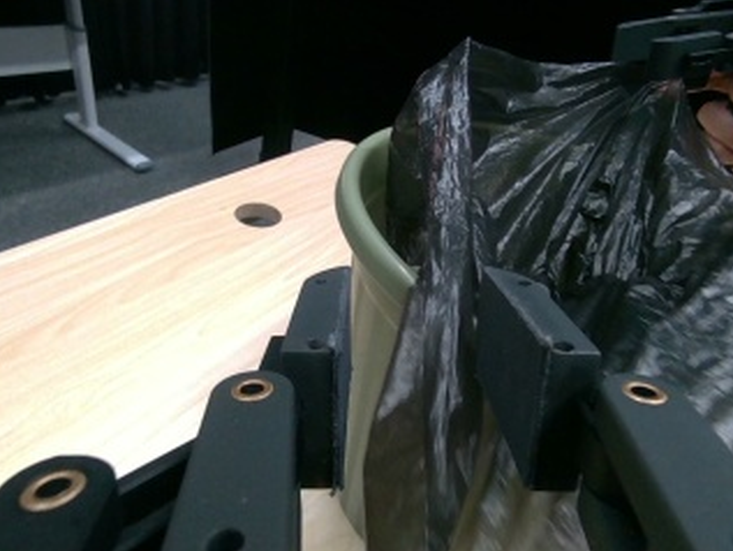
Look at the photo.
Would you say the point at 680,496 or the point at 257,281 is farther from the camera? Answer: The point at 257,281.
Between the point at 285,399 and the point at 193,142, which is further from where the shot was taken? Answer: The point at 193,142.
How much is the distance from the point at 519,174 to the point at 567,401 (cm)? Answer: 14.9 centimetres.
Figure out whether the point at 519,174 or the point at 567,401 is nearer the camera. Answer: The point at 567,401.
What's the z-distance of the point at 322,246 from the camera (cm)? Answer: 51.9 centimetres.
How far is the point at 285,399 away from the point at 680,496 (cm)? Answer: 4.6 centimetres.
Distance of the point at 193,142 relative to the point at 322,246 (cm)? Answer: 180.5 centimetres.
